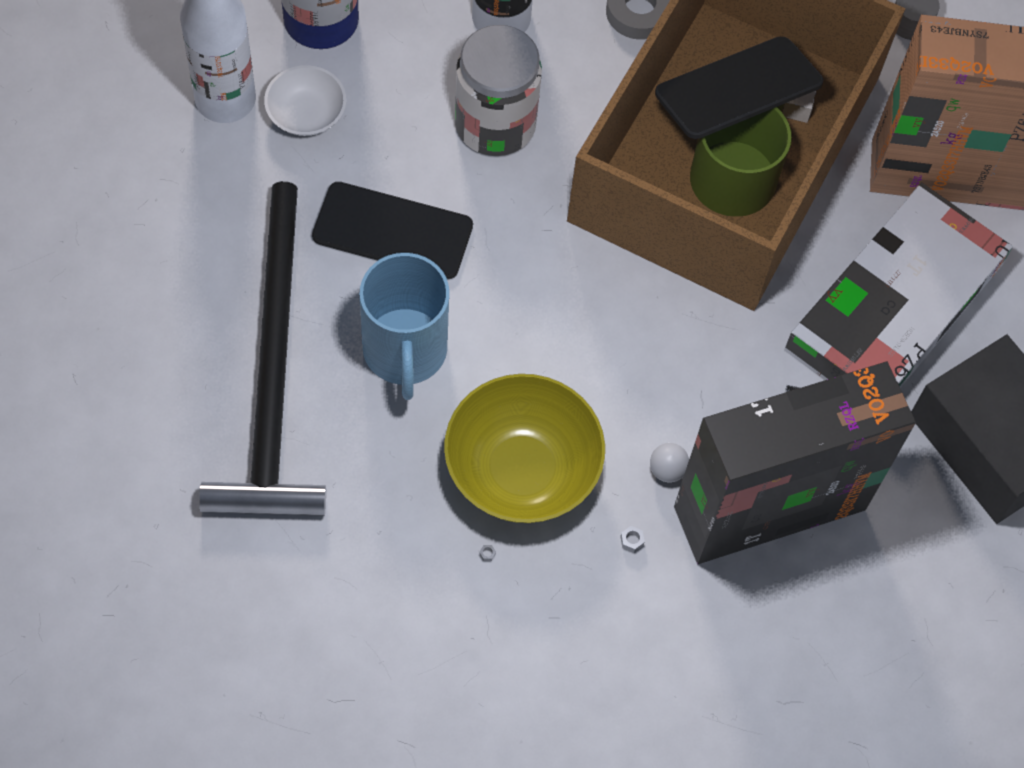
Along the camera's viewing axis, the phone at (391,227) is 6.2ft out.
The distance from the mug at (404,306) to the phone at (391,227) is 0.3ft.
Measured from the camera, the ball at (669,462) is 5.8ft away.
